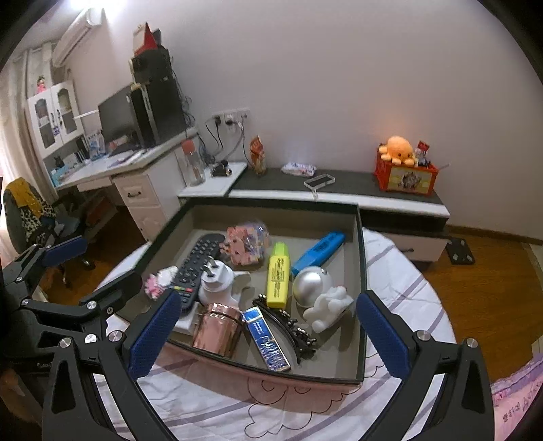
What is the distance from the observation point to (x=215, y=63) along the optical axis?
88.0 cm

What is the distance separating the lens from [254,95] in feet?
3.242

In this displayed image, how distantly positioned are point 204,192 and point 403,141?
106.0cm

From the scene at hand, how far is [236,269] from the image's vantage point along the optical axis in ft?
0.945

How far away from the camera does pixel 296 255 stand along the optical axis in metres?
0.293

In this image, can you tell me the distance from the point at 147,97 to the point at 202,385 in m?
1.176

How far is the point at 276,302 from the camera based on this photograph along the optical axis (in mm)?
215

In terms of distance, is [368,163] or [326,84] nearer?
[326,84]

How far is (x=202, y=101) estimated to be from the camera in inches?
41.89

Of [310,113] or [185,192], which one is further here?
[185,192]

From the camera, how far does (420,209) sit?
2.674ft

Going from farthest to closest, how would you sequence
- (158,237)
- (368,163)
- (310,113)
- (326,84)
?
(368,163) > (310,113) > (326,84) > (158,237)

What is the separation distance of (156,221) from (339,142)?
112.3 centimetres

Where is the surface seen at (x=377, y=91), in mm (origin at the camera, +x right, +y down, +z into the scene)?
(576, -743, 800)

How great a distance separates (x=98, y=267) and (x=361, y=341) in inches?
77.70

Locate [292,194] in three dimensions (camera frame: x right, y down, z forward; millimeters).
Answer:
(121, -187, 1005)

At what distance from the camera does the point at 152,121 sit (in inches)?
34.05

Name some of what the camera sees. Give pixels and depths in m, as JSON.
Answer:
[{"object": "desk", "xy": [112, 170], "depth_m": 0.861}, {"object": "round counter", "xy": [404, 282], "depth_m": 0.230}]
